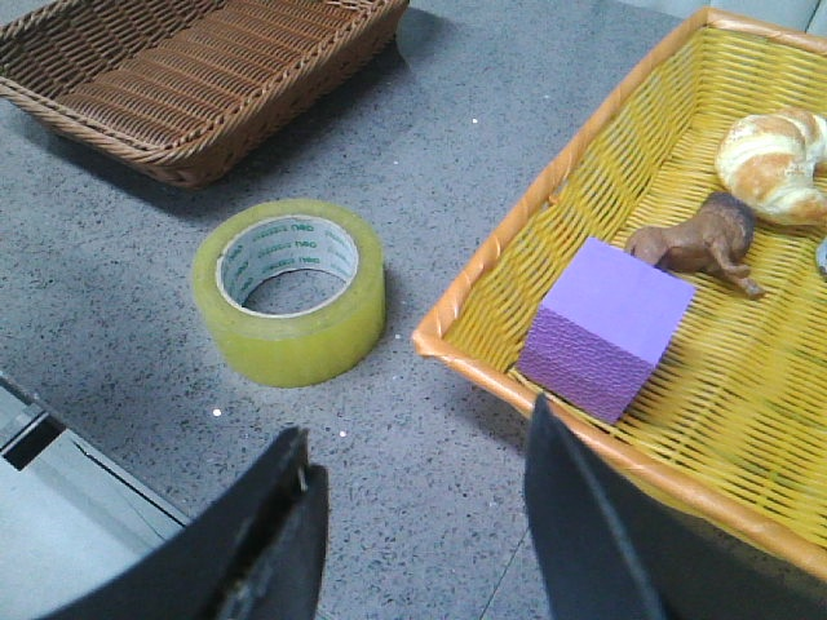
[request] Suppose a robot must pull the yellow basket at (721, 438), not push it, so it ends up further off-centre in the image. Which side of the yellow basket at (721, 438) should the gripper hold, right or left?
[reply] right
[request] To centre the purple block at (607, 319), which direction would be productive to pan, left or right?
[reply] right
